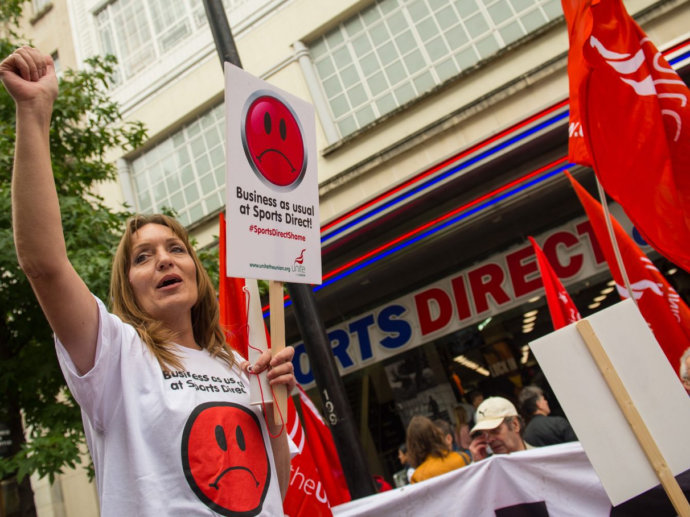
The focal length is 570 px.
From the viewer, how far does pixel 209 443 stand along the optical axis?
1.54m

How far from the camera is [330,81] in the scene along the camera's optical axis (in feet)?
29.5

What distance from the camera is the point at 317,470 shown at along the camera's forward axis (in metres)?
4.64

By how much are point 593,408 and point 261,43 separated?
8.77m

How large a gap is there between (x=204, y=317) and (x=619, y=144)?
2639 mm

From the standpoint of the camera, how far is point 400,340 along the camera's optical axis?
818cm

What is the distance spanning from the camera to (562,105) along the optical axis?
6.73 meters

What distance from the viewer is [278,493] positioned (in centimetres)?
170

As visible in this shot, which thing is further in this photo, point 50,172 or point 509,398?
point 509,398

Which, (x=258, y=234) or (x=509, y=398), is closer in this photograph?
(x=258, y=234)

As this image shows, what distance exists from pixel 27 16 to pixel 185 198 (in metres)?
7.54

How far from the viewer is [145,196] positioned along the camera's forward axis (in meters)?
10.7

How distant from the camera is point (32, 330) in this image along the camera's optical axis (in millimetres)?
6212

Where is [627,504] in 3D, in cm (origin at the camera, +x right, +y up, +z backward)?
(145, -127, -298)

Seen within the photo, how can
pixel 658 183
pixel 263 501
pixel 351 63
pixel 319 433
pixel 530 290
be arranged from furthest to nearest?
pixel 351 63
pixel 530 290
pixel 319 433
pixel 658 183
pixel 263 501

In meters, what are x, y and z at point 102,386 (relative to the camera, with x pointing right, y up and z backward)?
(-0.64, -0.34, -1.50)

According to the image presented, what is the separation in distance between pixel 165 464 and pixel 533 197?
6700 millimetres

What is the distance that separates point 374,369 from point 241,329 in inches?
220

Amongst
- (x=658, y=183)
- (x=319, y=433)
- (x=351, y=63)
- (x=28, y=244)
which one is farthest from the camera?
(x=351, y=63)

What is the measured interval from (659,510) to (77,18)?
13565mm

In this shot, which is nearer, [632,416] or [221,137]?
[632,416]

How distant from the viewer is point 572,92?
3706 mm

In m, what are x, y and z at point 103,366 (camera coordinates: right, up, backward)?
(-0.64, -0.29, -1.50)
